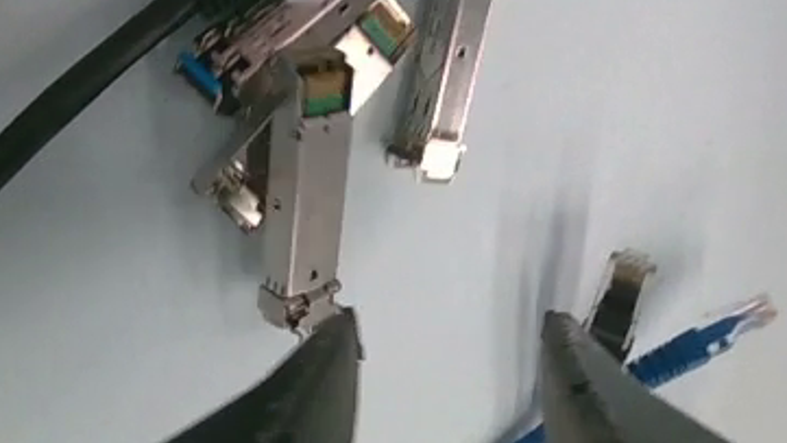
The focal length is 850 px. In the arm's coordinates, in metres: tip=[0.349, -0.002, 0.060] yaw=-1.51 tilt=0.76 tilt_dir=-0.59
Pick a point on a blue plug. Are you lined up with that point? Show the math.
Blue plug: at (711, 341)
Spot straight below the gripper: (338, 249)
Gap right in the picture ≈ 0.098 m
Gap up in the picture ≈ -0.038 m
Picture right, in the arm's axes = (cos(yaw), sin(yaw)) = (cos(-1.51), sin(-1.51)) = (0.061, -0.998)
Picture up, in the arm's axes = (-sin(yaw), cos(yaw)) = (0.998, 0.061)
Move = gap right × picture right + gap up × picture up = 0.098 × (0.061, -0.998) + (-0.038) × (0.998, 0.061) = (-0.032, -0.100) m
Goal = tip + move = (0.349, -0.002) + (-0.032, -0.100) = (0.317, -0.102) m
Distance to move = √((-0.032)² + (-0.100)²) = 0.105 m
Lined up (within 0.02 m)? 0.105 ≥ 0.02, so no
